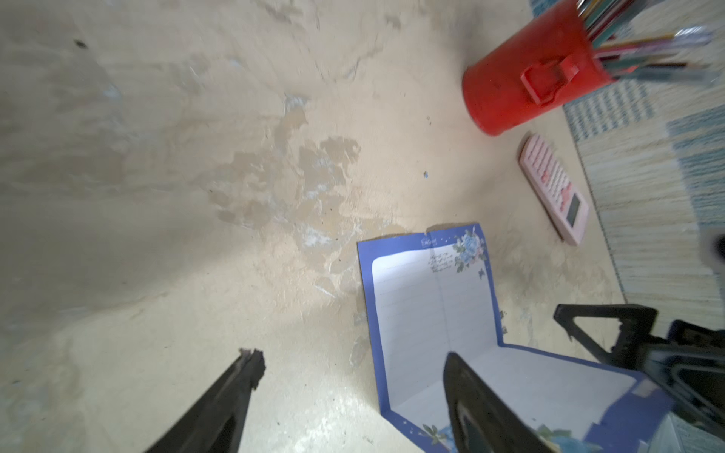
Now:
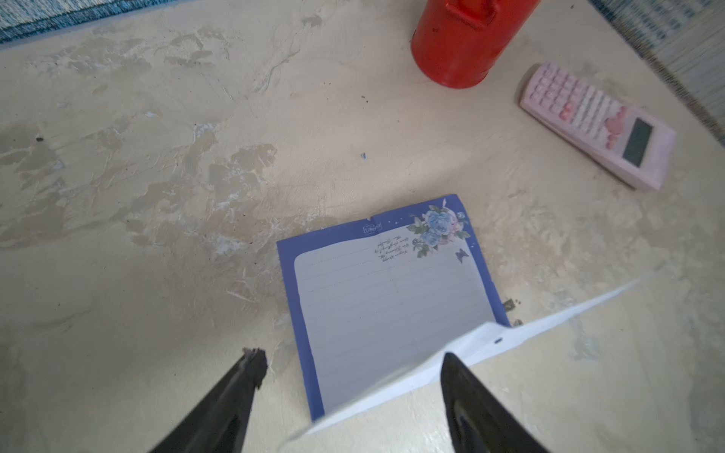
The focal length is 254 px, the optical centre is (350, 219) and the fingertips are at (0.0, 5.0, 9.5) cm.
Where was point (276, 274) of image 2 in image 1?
[356, 274]
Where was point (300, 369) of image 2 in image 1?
[372, 363]
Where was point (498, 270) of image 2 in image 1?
[498, 288]
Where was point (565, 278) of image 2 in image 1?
[528, 298]
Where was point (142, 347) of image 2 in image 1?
[230, 339]
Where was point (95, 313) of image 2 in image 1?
[173, 297]
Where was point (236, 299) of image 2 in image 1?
[322, 294]
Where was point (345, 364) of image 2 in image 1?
[404, 359]
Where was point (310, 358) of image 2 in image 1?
[380, 354]
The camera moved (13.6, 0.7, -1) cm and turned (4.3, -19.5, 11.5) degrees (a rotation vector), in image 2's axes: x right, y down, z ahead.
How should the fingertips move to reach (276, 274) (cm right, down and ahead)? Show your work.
Same point in image 1: (356, 274)
Lens distortion: small
Corrected for the turn = (356, 274) rotated by (-4.3, 19.5, -11.5) degrees = (462, 288)
Shift in x = 462 − 276 = 186 px
Pixels from centre = 462 − 350 = 112 px
Depth = (focal length × move right − pixels from centre × move ahead) / shift = (254 × 13.6 − 112 × (-1)) / 186 = (3454.4 − (-112)) / 186 = 3566.4 / 186 = 19.2 cm
Right of the camera ≈ -5.6 cm
Down from the camera ≈ 3.9 cm
Offset = (right, down, depth) − fingertips = (-5.6, 3.9, 19.2) − (0.0, 5.0, 9.5) = (-5.6, -1.1, 9.7) cm
Between the fingers? no
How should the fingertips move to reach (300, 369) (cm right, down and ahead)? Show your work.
Same point in image 1: (372, 363)
Lens distortion: small
Corrected for the turn = (372, 363) rotated by (-4.3, 19.5, -11.5) degrees = (506, 391)
Shift in x = 506 − 300 = 206 px
Pixels from centre = 506 − 350 = 156 px
Depth = (focal length × move right − pixels from centre × move ahead) / shift = (254 × 13.6 − 156 × (-1)) / 206 = (3454.4 − (-156)) / 206 = 3610.4 / 206 = 17.5 cm
Right of the camera ≈ -3.5 cm
Down from the camera ≈ 9.7 cm
Offset = (right, down, depth) − fingertips = (-3.5, 9.7, 17.5) − (0.0, 5.0, 9.5) = (-3.5, 4.7, 8.0) cm
Between the fingers? no
